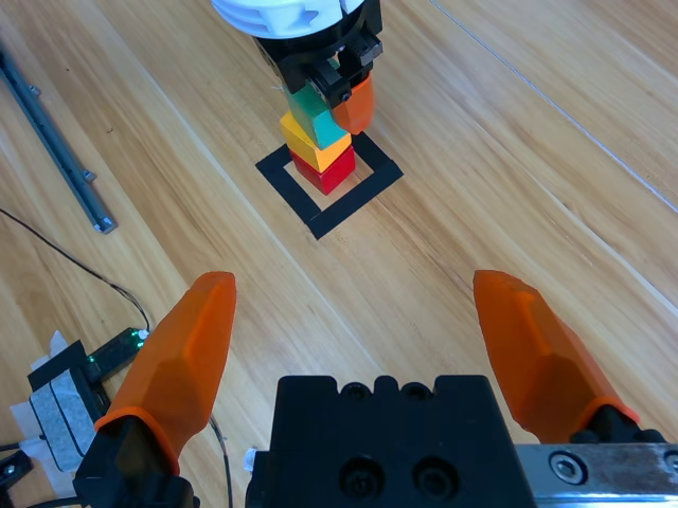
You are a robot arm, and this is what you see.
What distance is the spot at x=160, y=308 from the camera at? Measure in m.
0.377
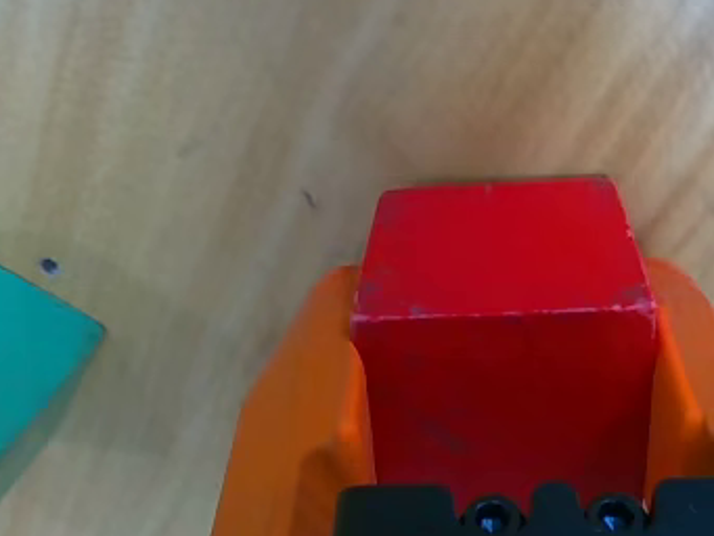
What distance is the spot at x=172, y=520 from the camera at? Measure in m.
0.205
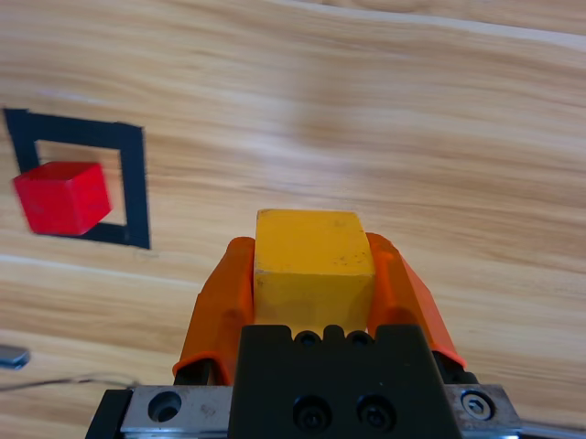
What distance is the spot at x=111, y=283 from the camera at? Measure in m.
0.316
